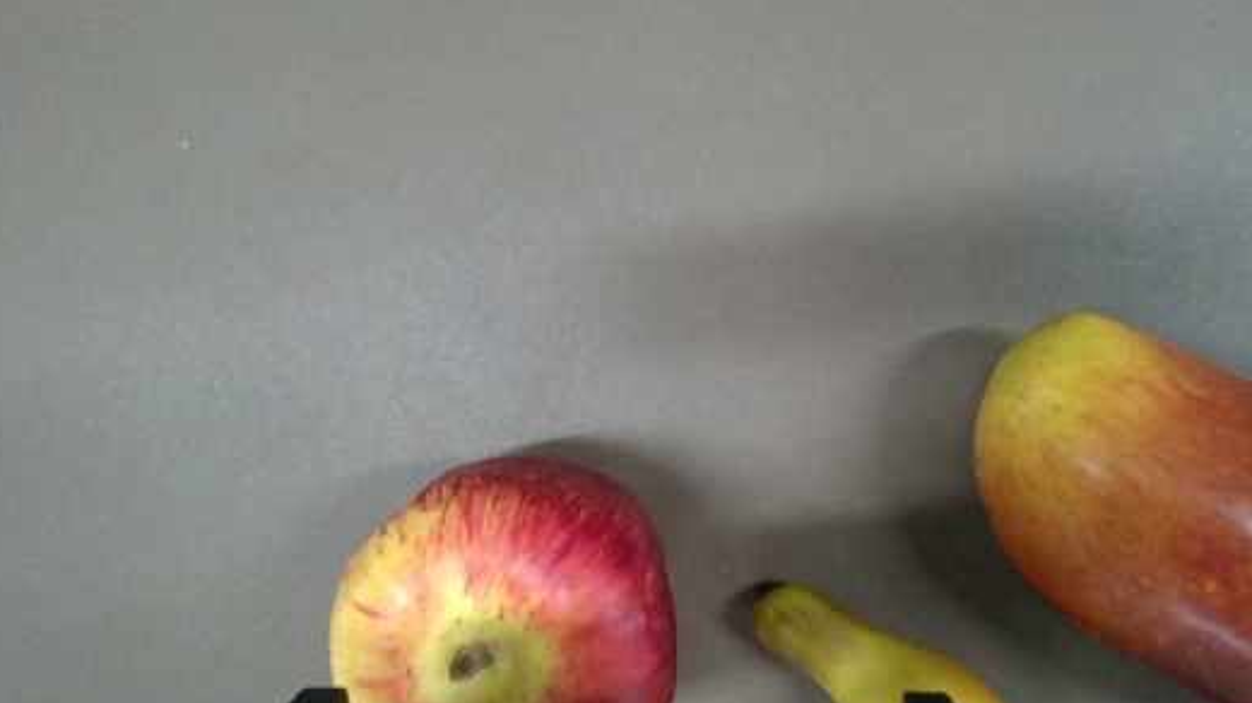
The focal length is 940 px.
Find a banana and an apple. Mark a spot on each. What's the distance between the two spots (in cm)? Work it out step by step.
Banana: pixel (865, 668), depth ≈ 21.2 cm
Apple: pixel (502, 627), depth ≈ 17.2 cm
Gap in the image plane ≈ 7.7 cm
Depth gap = 21.2 − 17.2 = 4.0 cm
Distance = √(gap in the image plane² + depth gap²) = √(7.7² + 4.0²) = 8.7 cm
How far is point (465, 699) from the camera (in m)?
0.173
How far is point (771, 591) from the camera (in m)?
0.232
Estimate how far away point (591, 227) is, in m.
0.229
